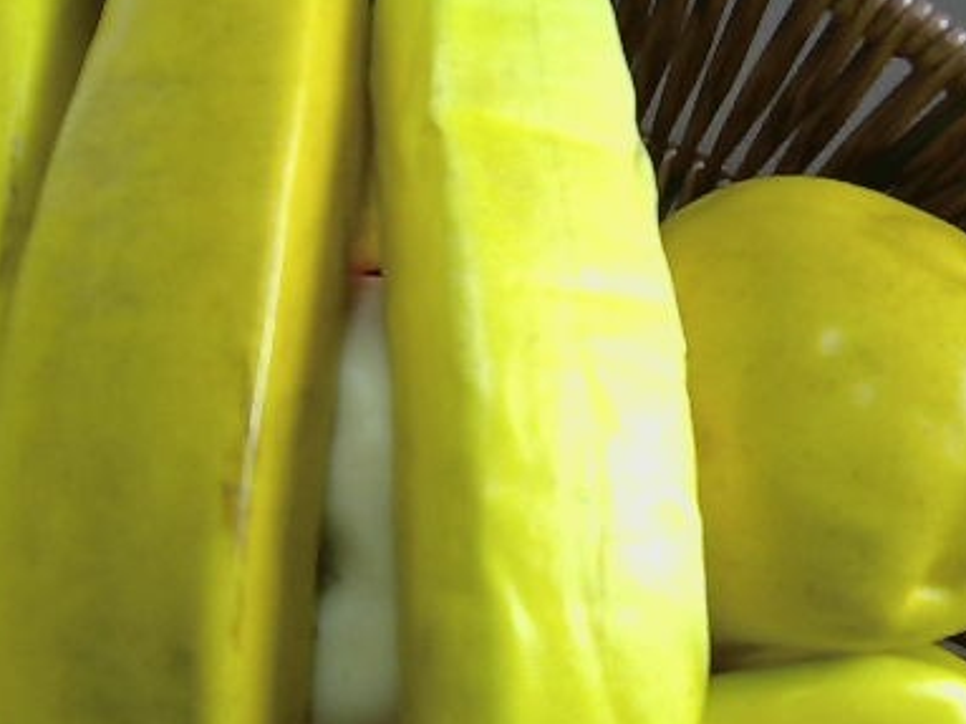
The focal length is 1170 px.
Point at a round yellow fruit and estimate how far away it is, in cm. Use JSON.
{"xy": [899, 409], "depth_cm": 14.9}
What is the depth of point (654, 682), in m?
0.13
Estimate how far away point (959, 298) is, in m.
0.16
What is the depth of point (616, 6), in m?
0.21
